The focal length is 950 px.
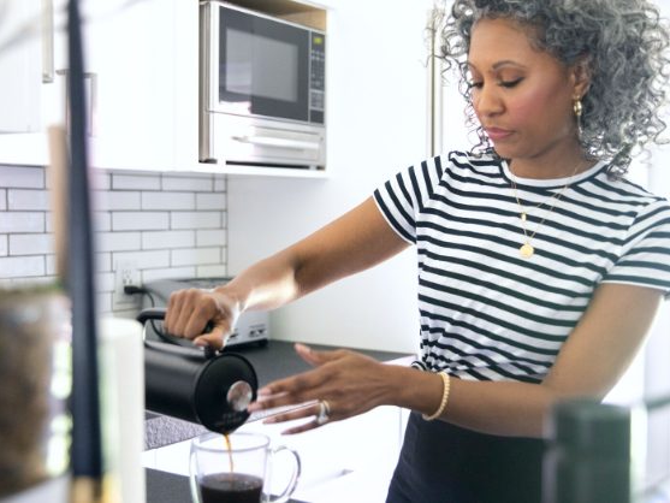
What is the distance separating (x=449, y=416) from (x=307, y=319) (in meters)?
2.15

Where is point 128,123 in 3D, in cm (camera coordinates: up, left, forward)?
(37, 60, 276)

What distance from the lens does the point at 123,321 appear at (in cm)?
57

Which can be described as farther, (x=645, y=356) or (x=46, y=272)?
(x=645, y=356)

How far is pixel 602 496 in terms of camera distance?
0.40m

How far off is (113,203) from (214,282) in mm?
458

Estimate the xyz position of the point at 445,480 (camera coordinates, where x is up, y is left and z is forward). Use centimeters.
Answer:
(-37, -18, 152)

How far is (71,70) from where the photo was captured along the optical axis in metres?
0.33

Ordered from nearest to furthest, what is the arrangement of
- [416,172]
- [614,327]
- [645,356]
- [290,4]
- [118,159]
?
[614,327]
[416,172]
[118,159]
[290,4]
[645,356]

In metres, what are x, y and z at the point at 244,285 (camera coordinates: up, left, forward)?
(-0.05, 0.14, 1.49)

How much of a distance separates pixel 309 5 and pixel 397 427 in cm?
146

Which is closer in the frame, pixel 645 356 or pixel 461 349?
pixel 461 349

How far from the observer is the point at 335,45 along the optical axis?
338 cm

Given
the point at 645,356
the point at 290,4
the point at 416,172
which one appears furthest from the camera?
the point at 645,356

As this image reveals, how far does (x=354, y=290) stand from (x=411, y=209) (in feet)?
5.56

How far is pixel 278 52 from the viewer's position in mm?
3121

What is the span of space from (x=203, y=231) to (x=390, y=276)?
2.46 feet

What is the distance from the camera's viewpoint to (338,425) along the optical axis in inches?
113

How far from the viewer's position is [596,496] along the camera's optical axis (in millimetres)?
400

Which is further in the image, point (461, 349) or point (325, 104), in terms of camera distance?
point (325, 104)

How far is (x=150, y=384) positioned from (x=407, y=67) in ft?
7.93

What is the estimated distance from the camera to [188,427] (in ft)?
7.87

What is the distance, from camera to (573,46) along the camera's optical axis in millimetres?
1493
